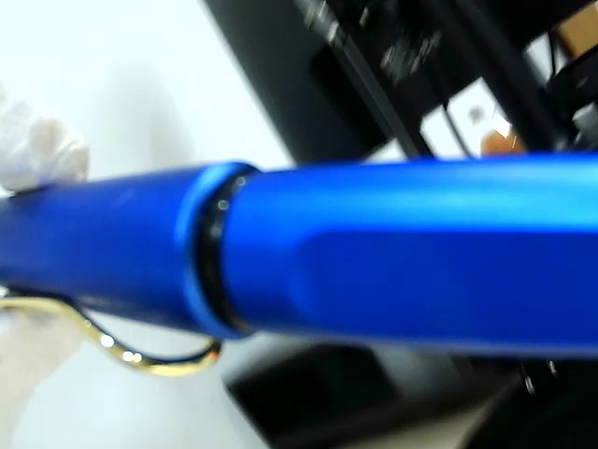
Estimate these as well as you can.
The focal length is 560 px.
Q: Which is nearer to the camera, would you say: the surface at (220, 111) or the surface at (327, 118)?
A: The surface at (327, 118) is closest.
Q: Now find how far the surface at (327, 118) is from the surface at (118, 63).
A: Straight line: 0.304 metres.
Q: Distance of the surface at (174, 412) relative to the surface at (336, 128)?
A: About 0.317 metres apart.
Q: How far is the surface at (87, 385) from the surface at (220, 111)?
A: Roughly 0.410 metres.
